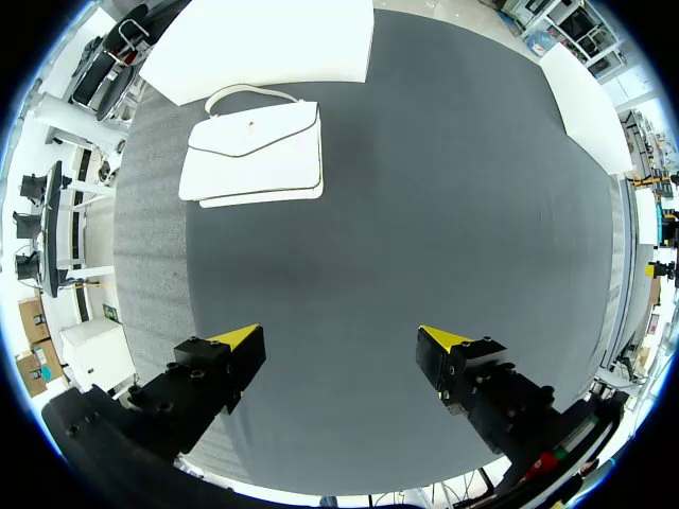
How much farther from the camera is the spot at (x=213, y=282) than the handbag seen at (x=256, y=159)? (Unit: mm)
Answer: 73 mm
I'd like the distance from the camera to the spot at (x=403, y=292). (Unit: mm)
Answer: 318 mm
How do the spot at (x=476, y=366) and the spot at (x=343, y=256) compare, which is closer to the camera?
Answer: The spot at (x=476, y=366)
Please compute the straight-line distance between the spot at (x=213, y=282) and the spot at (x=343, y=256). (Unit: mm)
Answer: 213 mm
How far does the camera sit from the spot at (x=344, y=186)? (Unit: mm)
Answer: 312 mm
